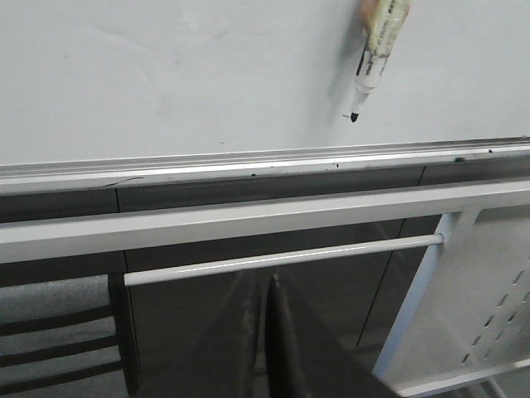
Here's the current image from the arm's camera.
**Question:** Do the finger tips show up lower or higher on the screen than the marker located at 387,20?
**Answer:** In the picture, the finger tips appear lower than the marker located at 387,20.

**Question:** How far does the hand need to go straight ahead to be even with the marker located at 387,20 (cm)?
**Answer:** Looking down the gripper's axis, the fingertips are behind the marker located at 387,20 by 14.1 centimeters.

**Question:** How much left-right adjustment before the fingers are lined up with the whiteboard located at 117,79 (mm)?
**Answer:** To line the gripper up with the whiteboard located at 117,79, it needs to move 79 millimeters left.

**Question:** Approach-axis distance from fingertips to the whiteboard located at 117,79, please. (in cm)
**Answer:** The fingertips would come level with the whiteboard located at 117,79 after a forward move of 13.5 centimeters.

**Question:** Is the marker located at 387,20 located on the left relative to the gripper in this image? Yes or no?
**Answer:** No

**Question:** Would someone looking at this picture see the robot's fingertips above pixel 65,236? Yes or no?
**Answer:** No.

